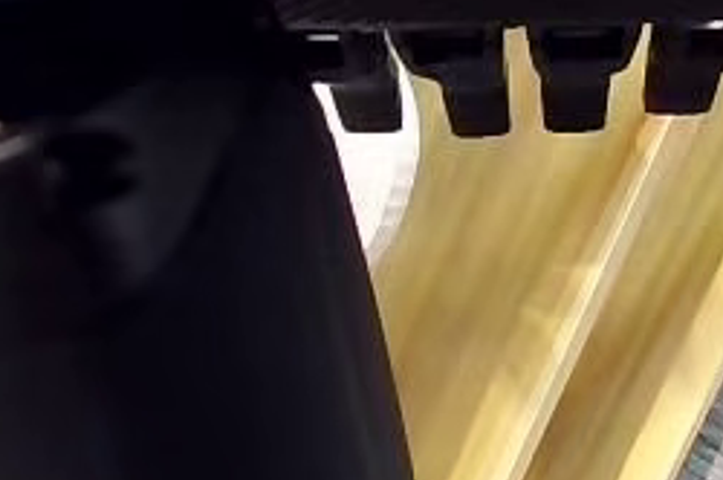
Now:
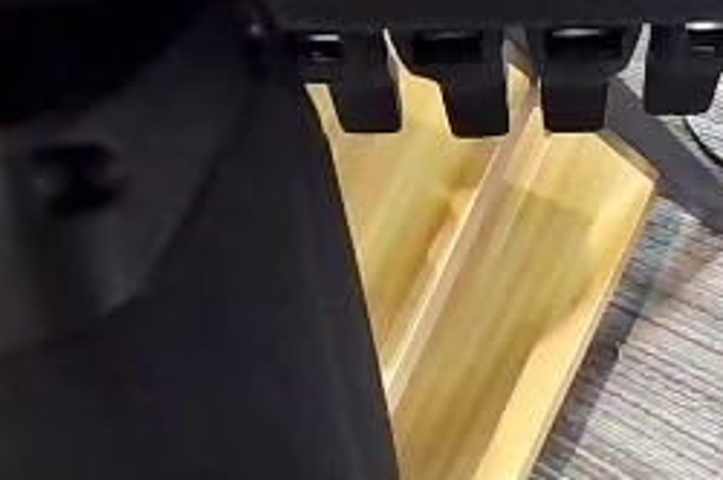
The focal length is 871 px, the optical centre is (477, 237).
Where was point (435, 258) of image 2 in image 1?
[645, 144]
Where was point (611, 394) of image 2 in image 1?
out of view
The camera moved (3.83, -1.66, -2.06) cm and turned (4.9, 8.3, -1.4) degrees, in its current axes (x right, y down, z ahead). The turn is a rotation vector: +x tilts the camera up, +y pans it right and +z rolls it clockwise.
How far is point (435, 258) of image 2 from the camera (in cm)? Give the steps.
In image 1: (645, 144)
Lens distortion: small
Corrected for the turn = (645, 144) rotated by (-4.9, -8.3, 1.4) degrees = (517, 222)
Shift in x = 517 − 435 = 82 px
Pixels from centre = 517 − 477 = 40 px
Depth = (focal length × move right − pixels from centre × move ahead) ÷ shift = (871 × 3.83 − 40 × (-2.06)) ÷ 82 = (3335.93 − (-82.4)) ÷ 82 = 3418.33 ÷ 82 = 41.7 cm
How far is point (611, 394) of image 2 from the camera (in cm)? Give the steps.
In image 1: out of view, so can't triangulate
Estimated depth ≈ 64.7 cm
